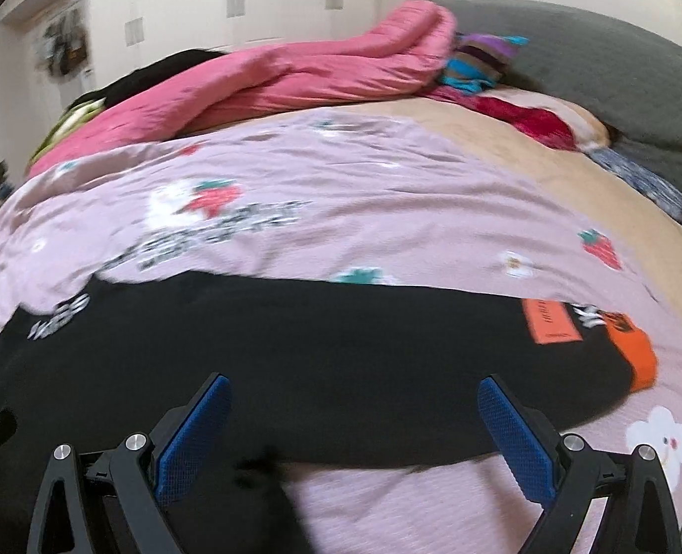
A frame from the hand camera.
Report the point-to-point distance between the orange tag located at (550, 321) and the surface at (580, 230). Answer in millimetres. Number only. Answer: 180
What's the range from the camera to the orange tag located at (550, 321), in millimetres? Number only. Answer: 202
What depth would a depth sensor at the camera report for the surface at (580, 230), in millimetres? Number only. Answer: 288
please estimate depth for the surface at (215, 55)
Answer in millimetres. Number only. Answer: 782
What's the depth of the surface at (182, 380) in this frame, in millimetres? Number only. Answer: 163
